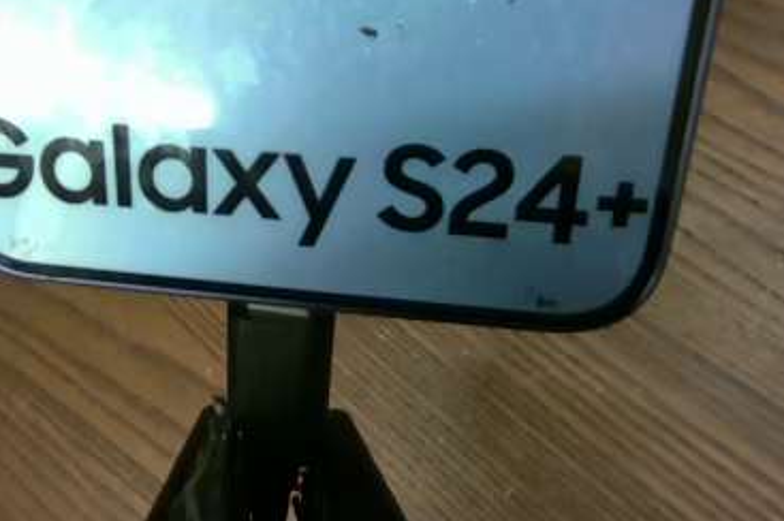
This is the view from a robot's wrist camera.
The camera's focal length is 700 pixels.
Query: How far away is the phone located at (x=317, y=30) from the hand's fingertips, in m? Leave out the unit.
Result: 0.058
